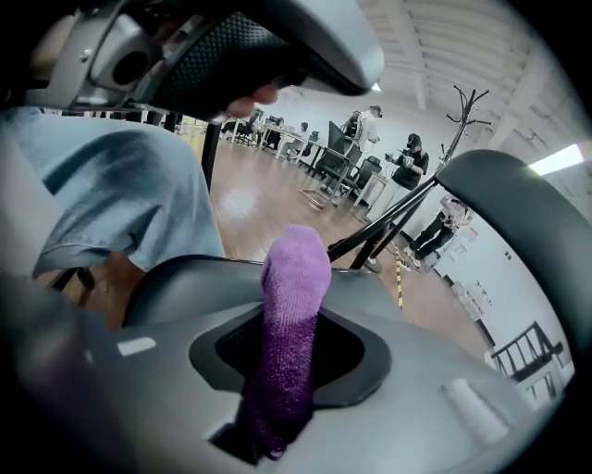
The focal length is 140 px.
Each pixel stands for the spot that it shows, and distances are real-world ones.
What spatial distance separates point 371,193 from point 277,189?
7.633ft

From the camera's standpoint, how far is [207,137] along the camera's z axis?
0.566 meters

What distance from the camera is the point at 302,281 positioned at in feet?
0.285

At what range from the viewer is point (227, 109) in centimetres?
6.0

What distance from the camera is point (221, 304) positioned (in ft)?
0.362

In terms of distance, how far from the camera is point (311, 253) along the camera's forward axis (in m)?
0.101

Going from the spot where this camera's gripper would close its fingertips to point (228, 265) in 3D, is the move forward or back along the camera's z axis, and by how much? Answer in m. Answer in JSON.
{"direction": "forward", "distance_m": 0.041}

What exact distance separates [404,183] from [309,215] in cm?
151.3

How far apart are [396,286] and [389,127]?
129.35 inches

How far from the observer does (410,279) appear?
122.9cm

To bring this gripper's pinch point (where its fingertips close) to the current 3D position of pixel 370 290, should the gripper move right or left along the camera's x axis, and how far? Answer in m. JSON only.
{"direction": "right", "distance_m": 0.139}

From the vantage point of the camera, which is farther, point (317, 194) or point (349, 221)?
point (317, 194)

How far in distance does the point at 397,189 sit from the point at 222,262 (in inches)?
95.66

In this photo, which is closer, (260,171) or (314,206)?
(314,206)

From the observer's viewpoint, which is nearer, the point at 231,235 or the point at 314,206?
the point at 231,235

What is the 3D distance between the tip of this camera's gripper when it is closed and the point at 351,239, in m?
0.159

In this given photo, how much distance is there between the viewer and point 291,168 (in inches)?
119.11

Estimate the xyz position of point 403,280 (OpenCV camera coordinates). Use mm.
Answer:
(1110, 468, 1158)

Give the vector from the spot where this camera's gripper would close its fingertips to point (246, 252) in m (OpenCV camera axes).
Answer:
(-0.247, 0.047, 0.621)

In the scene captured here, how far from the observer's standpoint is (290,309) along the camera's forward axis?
0.076 metres

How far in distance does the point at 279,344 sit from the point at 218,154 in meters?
2.734

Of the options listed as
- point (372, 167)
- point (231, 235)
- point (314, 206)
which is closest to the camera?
point (231, 235)

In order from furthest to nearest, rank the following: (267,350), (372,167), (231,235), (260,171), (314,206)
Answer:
(372,167) → (260,171) → (314,206) → (231,235) → (267,350)

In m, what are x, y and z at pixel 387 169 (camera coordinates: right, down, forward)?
(2.028, -1.386, 2.550)

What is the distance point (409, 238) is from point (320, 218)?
2397 millimetres

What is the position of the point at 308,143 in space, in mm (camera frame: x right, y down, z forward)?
(424, -2573, 3594)

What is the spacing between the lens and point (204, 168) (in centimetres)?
65.9
